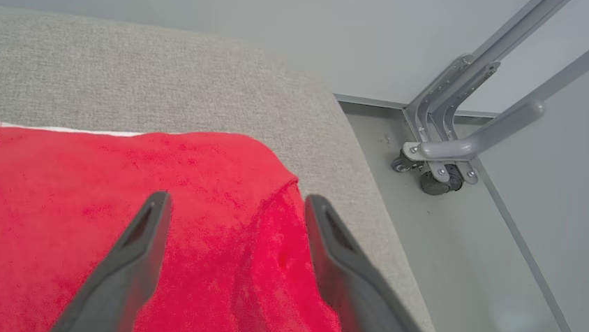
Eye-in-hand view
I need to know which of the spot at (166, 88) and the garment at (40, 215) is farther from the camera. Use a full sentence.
Out of the spot at (166, 88) and the garment at (40, 215), the one further from the camera is the spot at (166, 88).

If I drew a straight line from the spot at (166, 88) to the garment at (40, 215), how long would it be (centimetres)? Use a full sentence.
Measured point to point, the spot at (166, 88) and the garment at (40, 215) are 11.5 cm apart.

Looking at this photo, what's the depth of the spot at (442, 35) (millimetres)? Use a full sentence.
In this image, the depth of the spot at (442, 35) is roughly 712 mm.

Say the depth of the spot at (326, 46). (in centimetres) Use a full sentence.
The range from the camera to the spot at (326, 46) is 65.6 cm.

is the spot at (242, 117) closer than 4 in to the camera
No

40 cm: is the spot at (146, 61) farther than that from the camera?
No

